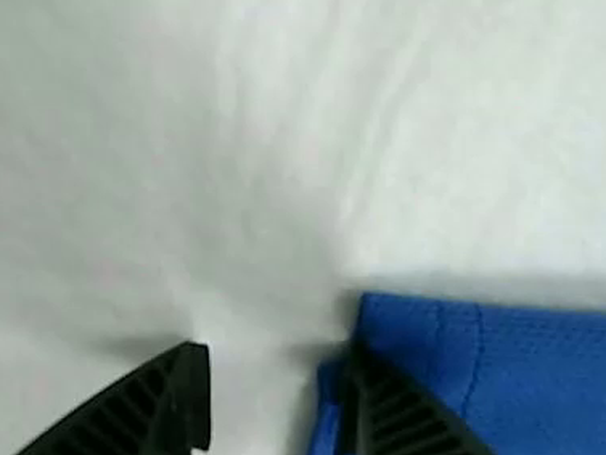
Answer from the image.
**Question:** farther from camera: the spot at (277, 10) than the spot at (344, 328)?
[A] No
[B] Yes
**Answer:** A

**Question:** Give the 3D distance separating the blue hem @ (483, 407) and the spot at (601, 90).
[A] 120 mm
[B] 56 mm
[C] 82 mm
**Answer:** B

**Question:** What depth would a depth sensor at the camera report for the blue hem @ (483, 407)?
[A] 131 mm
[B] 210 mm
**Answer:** A

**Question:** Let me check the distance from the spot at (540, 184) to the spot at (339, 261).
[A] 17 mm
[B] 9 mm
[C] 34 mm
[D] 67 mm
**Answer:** C

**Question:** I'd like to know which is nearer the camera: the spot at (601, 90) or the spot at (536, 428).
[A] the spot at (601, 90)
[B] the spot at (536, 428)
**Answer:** A

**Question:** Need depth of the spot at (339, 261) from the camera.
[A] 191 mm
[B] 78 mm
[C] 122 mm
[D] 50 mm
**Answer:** C

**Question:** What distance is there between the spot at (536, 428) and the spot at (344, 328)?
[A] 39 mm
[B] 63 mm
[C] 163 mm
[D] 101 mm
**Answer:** A

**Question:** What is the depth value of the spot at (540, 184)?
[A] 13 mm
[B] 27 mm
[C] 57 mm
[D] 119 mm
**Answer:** D

